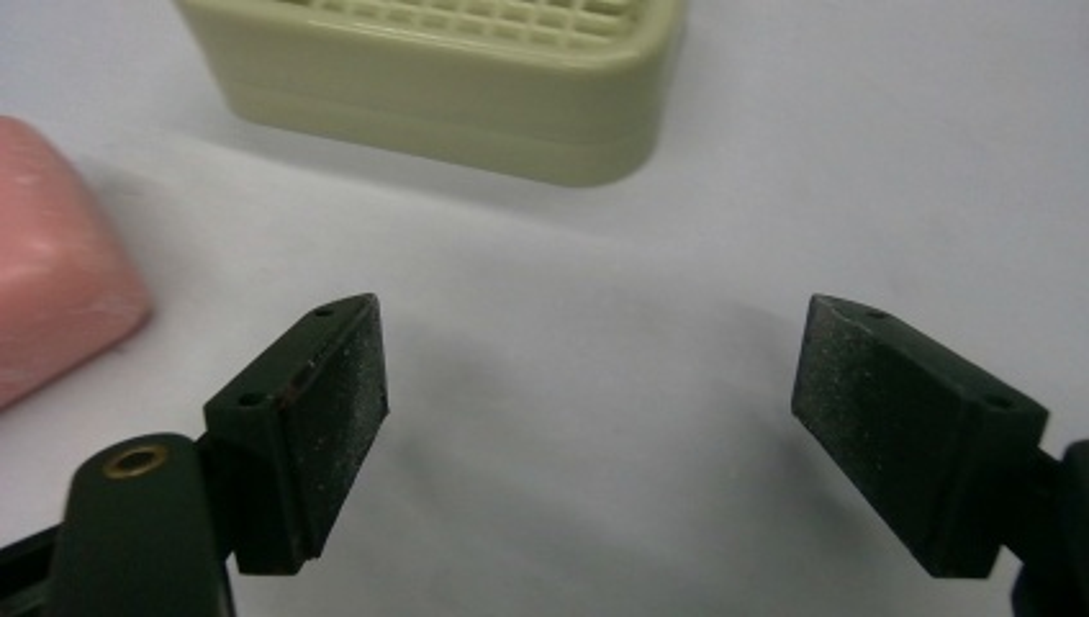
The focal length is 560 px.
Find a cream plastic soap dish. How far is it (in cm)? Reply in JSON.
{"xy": [512, 86], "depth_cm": 11.8}
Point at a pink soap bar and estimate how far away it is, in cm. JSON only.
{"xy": [73, 294], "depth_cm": 10.5}
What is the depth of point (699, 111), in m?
0.150
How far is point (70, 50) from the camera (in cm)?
16.5
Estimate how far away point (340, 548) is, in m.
0.098
